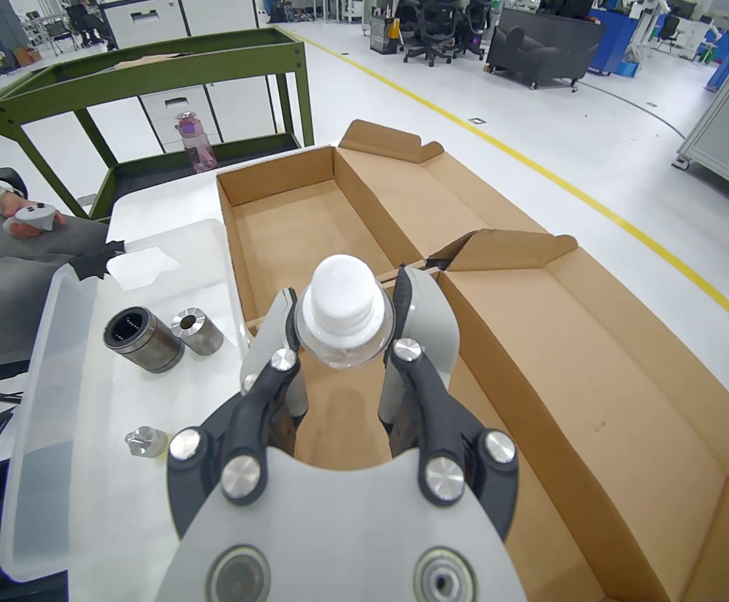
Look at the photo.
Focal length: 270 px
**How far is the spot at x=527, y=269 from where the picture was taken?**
I'd estimate 14.7 inches.

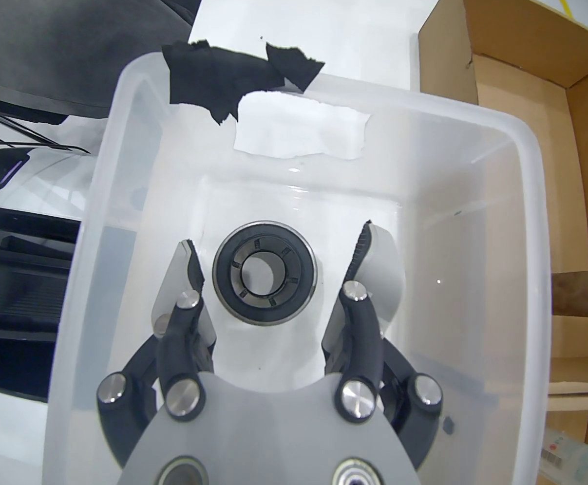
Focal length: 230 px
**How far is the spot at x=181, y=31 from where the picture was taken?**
I'd estimate 10.8 inches.

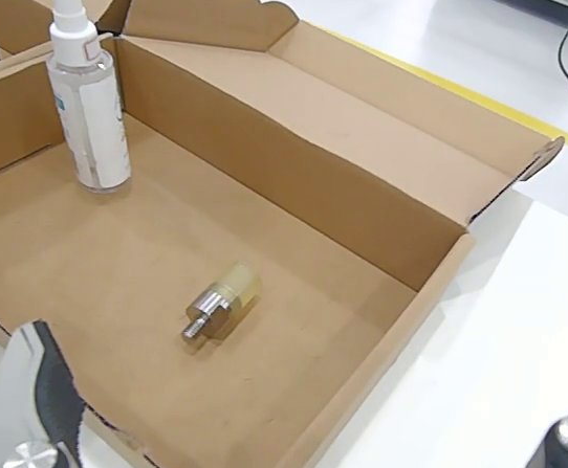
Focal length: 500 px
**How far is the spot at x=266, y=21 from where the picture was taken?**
I'd estimate 22.8 inches.

